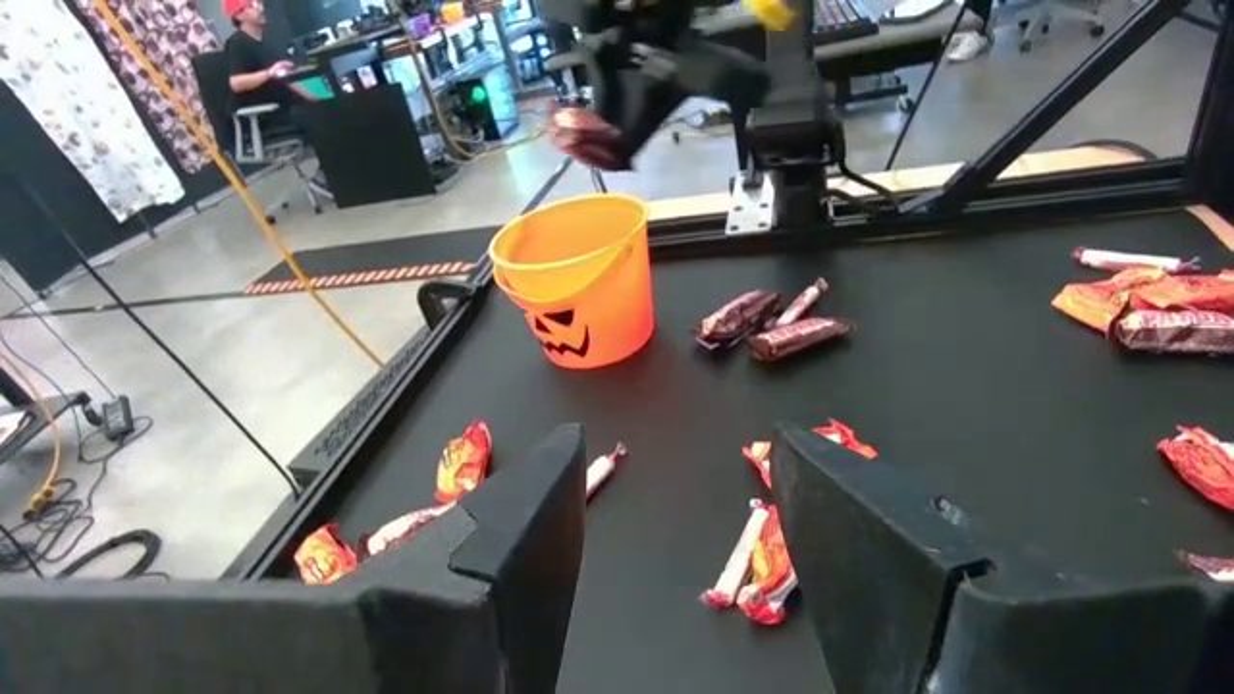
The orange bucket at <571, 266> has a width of 130 millimeters.
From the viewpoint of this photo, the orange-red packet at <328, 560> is 424 millimeters away.
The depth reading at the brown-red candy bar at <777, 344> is 510 millimeters.
